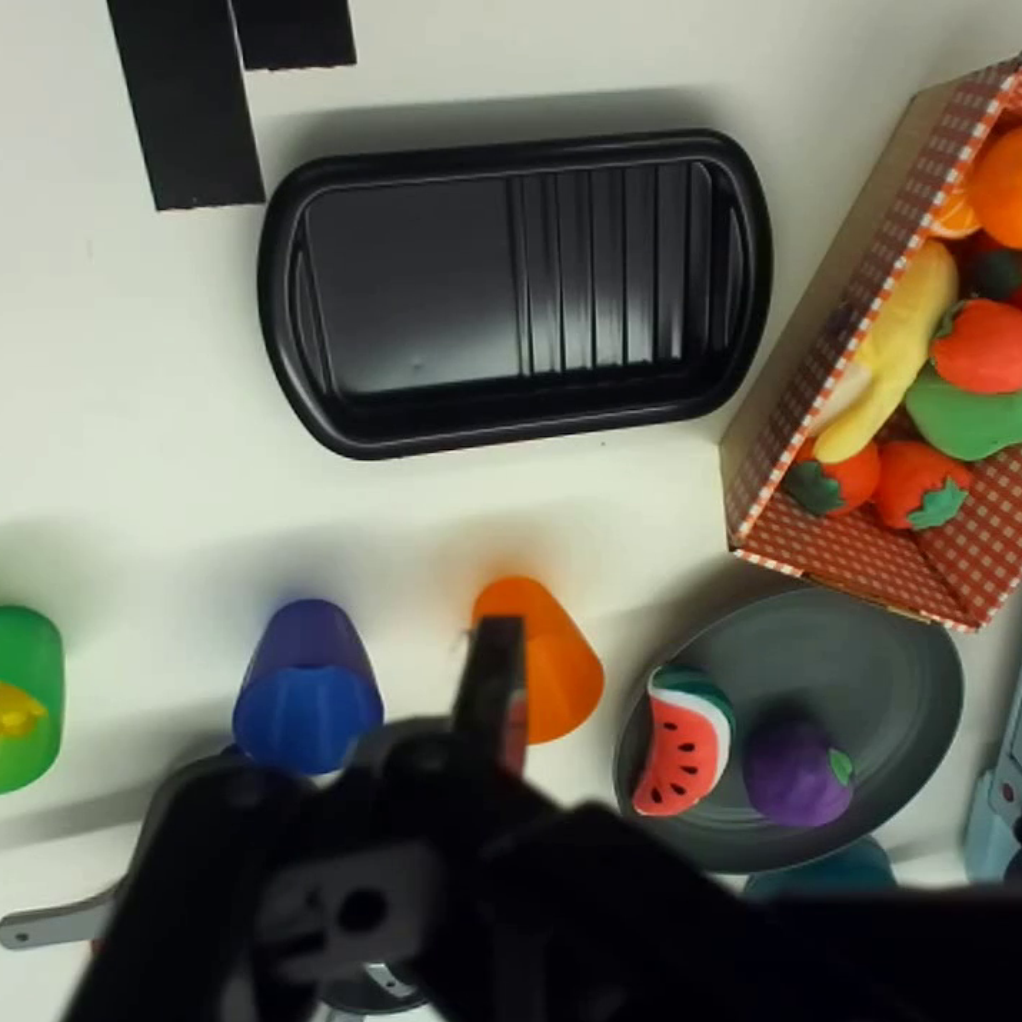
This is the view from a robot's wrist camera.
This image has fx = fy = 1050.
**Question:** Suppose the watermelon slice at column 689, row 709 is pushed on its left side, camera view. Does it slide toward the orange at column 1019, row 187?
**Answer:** Yes

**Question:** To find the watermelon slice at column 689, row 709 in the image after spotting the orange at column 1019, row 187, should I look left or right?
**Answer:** Left

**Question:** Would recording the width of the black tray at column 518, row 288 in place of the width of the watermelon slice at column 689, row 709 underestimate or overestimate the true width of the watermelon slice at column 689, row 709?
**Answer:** Overestimate

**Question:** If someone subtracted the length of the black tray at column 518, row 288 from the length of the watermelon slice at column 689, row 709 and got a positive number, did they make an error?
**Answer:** Yes

